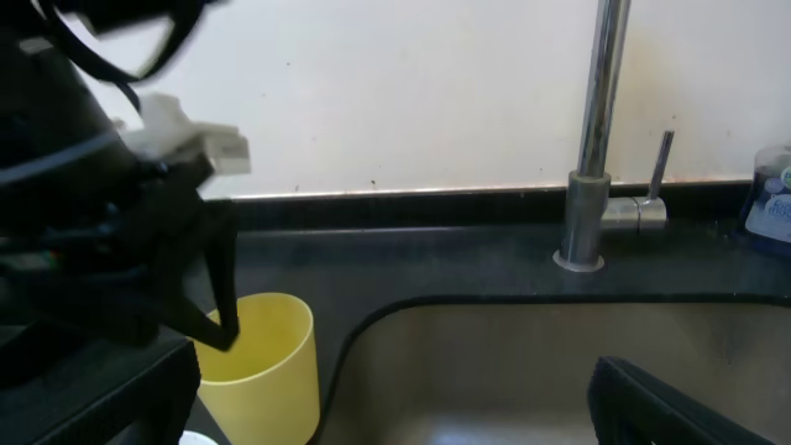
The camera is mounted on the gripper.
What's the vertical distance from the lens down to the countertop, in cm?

Approx. 24.3cm

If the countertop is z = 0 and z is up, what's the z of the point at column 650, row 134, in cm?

Approx. 9.5cm

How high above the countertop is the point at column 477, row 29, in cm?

Approx. 21.7cm

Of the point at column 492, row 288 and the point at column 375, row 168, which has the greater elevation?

The point at column 375, row 168

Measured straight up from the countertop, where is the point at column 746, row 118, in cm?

Approx. 10.7cm

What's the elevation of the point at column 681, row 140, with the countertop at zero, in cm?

Approx. 8.6cm

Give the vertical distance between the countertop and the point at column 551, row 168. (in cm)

Approx. 6.3cm

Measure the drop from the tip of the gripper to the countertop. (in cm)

Approx. 16.9cm

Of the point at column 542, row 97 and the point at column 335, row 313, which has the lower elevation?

The point at column 335, row 313

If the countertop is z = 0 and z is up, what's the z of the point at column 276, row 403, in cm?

Approx. 6.0cm

